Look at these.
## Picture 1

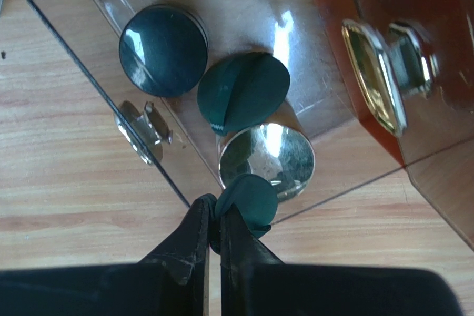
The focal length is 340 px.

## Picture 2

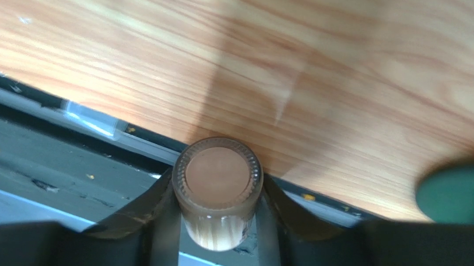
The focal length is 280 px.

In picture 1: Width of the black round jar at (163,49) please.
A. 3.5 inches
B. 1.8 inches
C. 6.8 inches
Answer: B. 1.8 inches
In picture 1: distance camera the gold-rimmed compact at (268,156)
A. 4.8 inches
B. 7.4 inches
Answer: B. 7.4 inches
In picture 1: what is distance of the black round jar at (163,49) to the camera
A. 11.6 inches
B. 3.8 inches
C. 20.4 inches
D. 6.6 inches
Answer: D. 6.6 inches
